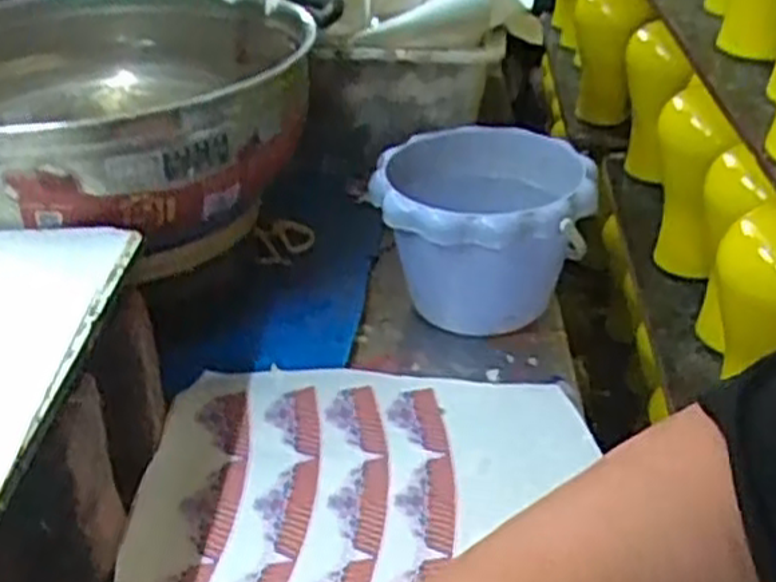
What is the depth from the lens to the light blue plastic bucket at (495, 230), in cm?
69.2
